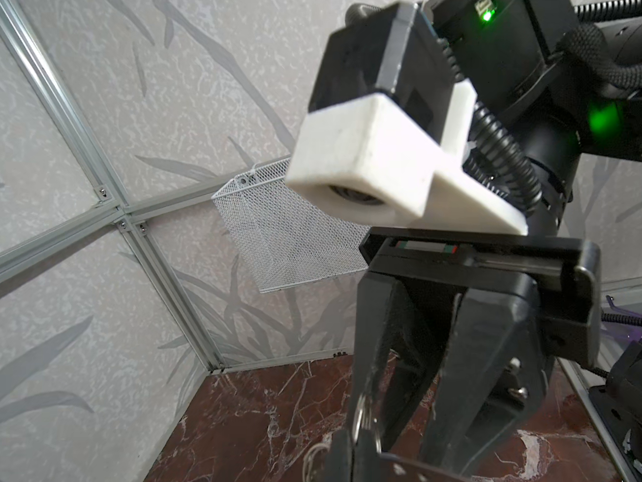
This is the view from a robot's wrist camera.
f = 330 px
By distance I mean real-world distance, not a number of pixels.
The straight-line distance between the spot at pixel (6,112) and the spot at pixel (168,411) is 21.7 inches.
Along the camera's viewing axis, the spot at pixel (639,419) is 11.1 inches out.
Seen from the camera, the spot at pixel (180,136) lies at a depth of 24.9 inches.
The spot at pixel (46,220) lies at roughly 23.1 inches from the camera.
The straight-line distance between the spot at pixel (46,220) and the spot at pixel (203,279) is 10.8 inches.
